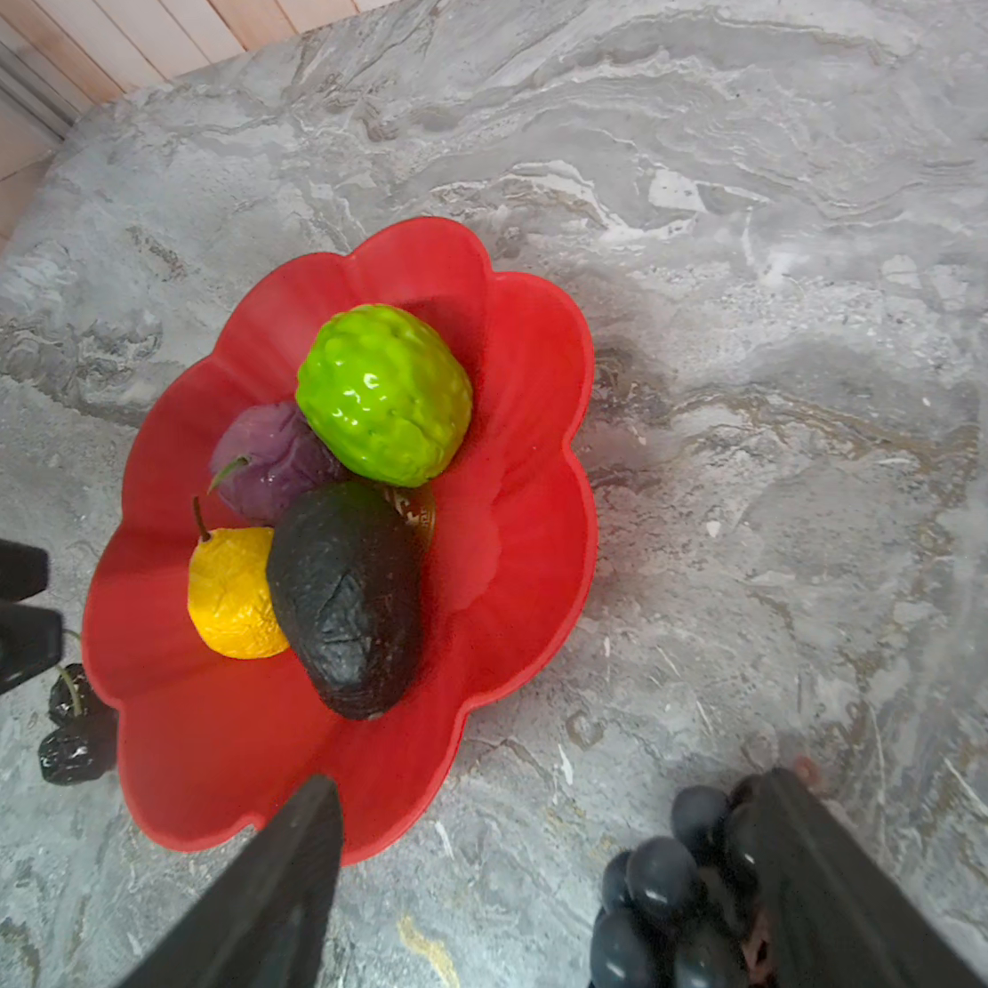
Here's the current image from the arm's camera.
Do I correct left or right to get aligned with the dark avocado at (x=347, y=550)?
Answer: left
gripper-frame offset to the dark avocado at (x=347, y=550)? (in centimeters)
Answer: left: 7.1 cm / down: 4.2 cm / forward: 12.8 cm
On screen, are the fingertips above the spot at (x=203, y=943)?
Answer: yes
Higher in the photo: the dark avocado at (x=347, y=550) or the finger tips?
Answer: the dark avocado at (x=347, y=550)
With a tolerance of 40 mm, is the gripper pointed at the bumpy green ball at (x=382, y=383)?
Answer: no
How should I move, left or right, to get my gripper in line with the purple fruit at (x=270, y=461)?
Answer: left
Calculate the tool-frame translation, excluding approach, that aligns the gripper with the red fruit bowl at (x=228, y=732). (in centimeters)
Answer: left: 12.6 cm / down: 11.6 cm
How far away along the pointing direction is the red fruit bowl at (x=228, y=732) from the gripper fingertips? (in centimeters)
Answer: 11.4 cm
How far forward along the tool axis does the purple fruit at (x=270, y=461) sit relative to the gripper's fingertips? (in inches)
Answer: 6.9 in
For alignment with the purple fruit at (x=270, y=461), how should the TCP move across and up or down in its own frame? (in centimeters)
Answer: left: 11.5 cm / down: 2.9 cm
